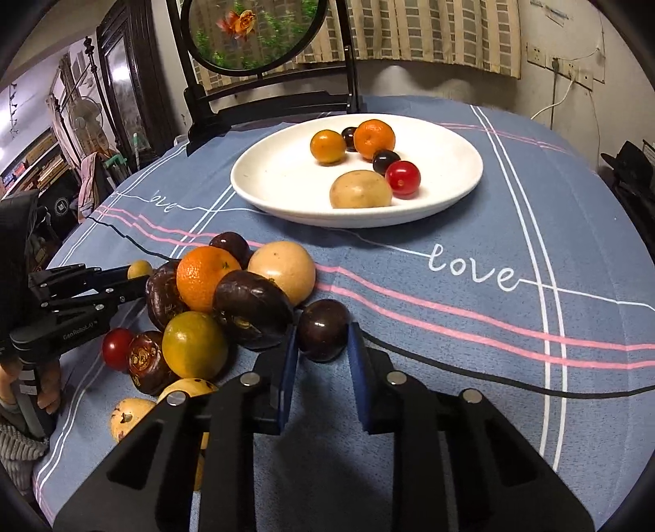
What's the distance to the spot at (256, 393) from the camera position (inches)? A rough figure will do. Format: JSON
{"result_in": 3}

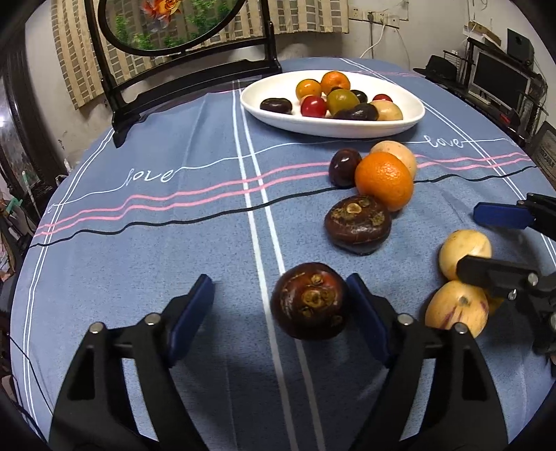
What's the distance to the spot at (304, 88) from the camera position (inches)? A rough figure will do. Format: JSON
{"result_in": 10}

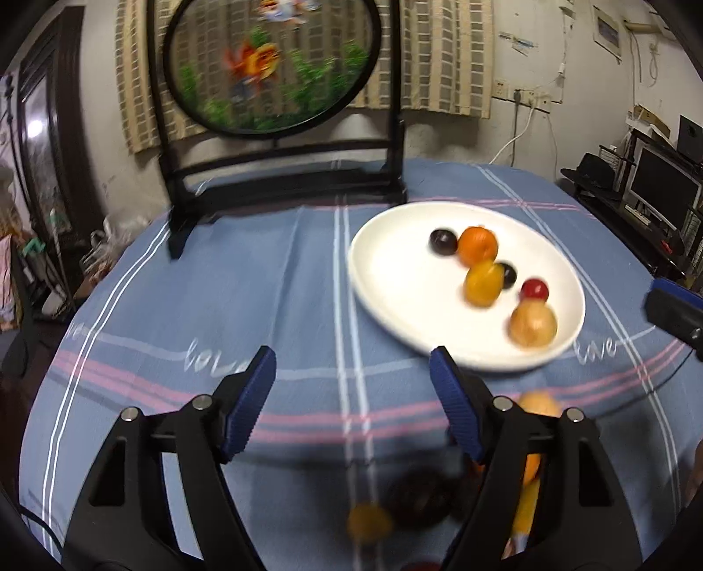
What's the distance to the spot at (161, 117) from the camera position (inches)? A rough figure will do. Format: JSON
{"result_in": 10}

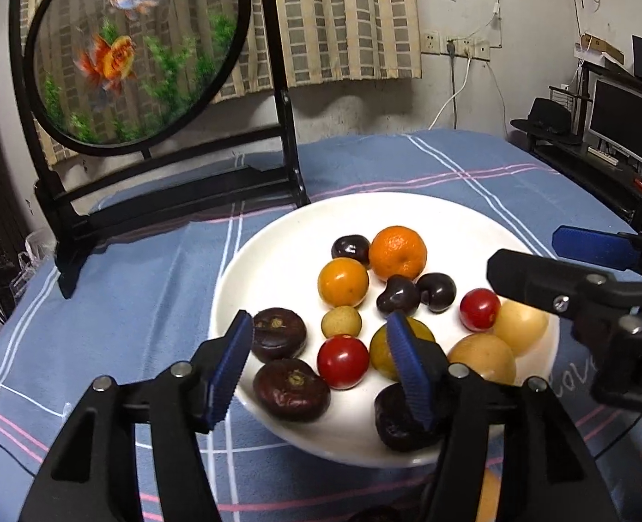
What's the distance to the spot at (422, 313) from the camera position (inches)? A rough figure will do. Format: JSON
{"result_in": 8}

